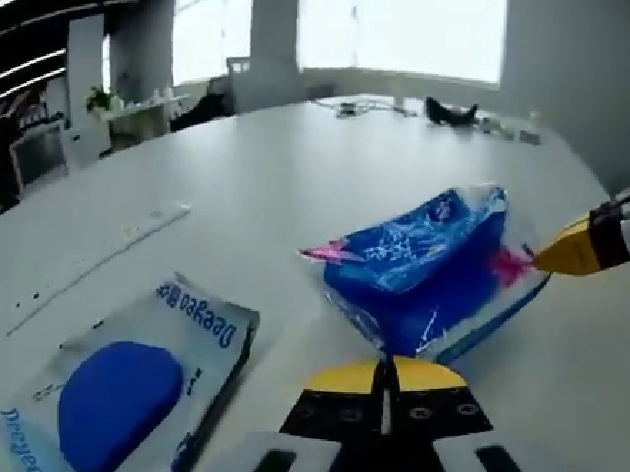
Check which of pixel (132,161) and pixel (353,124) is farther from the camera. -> pixel (353,124)
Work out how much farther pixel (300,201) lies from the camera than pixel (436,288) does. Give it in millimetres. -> 231 millimetres
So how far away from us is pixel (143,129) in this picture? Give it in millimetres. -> 3038 millimetres
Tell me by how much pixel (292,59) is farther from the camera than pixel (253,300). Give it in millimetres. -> 1191 millimetres
